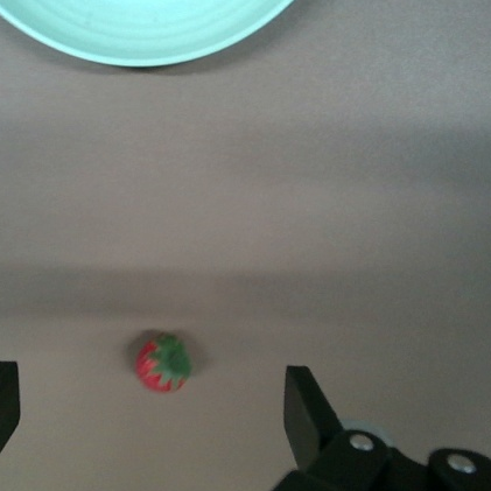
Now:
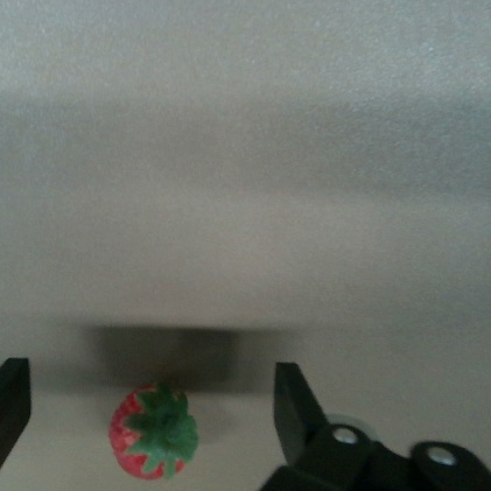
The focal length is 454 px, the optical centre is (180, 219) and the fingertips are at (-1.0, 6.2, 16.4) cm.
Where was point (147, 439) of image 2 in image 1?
[161, 365]
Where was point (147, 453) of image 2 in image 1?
[161, 373]
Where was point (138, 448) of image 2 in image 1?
[155, 370]
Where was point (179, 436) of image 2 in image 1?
[180, 364]
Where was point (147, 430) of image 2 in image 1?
[161, 360]
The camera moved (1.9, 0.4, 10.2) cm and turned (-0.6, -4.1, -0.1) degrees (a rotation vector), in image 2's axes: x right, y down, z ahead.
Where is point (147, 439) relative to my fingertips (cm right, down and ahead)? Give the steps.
In image 1: (161, 365)
Lens distortion: small
Without the rotation = (161, 365) rotated by (0.6, 4.1, 0.1) degrees = (193, 360)
Disparity in y = 360 − 439 = -79 px
Pixels from centre = 360 − 219 = 141 px
Depth = (focal length × move down − pixels from centre × move ahead) / disparity = (454 × 0.4 − 141 × 10.2) / (-79) = (181.6 − 1438.2) / (-79) = -1256.6 / (-79) = 15.9 cm
Right of the camera = (x − centre x) × depth / focal length = (147 − 180) × 15.9 / 454 = -1.2 cm
Down from the camera = (y − centre y) × depth / focal length = (439 − 219) × 15.9 / 454 = 7.7 cm
Offset = (right, down, depth) − fingertips = (-1.2, 7.7, 15.9) − (-1.0, 6.2, 16.4) = (-0.2, 1.5, -0.5) cm
Would the fingertips close on that exact spot? maybe
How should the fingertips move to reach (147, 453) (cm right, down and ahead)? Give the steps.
In image 1: (161, 373)
Lens distortion: small
Without the rotation = (161, 373) rotated by (0.6, 4.1, 0.1) degrees = (193, 368)
Disparity in y = 368 − 453 = -85 px
Pixels from centre = 368 − 219 = 149 px
Depth = (focal length × move down − pixels from centre × move ahead) / disparity = (454 × 0.4 − 149 × 10.2) / (-85) = (181.6 − 1519.8) / (-85) = -1338.2 / (-85) = 15.7 cm
Right of the camera = (x − centre x) × depth / focal length = (147 − 180) × 15.7 / 454 = -1.1 cm
Down from the camera = (y − centre y) × depth / focal length = (453 − 219) × 15.7 / 454 = 8.1 cm
Offset = (right, down, depth) − fingertips = (-1.1, 8.1, 15.7) − (-1.0, 6.2, 16.4) = (-0.1, 1.9, -0.7) cm
Would the fingertips close on that exact spot? no
